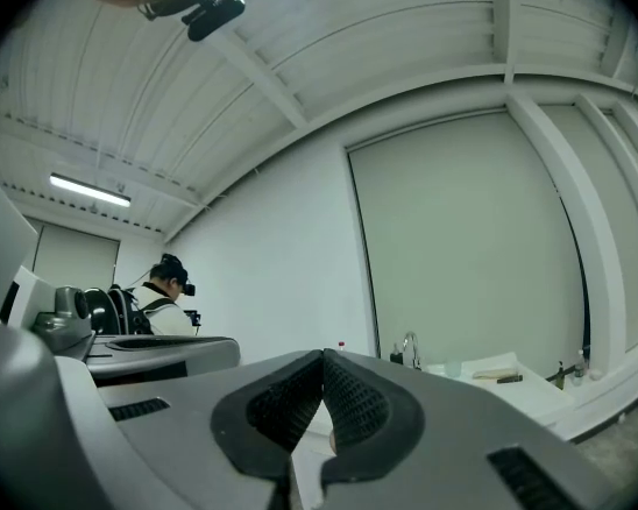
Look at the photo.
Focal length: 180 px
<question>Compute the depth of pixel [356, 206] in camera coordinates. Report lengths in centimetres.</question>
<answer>About 140.0 centimetres from the camera.</answer>
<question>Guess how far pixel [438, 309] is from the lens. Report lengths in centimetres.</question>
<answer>98.1 centimetres or so.</answer>
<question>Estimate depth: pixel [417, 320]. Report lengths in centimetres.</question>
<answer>It's 102.7 centimetres away.</answer>
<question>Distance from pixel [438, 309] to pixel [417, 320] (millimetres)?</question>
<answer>Around 158 millimetres.</answer>
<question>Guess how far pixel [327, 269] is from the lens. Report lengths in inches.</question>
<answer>Maybe 48.8 inches.</answer>
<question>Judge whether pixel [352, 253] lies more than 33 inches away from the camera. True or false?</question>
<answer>true</answer>
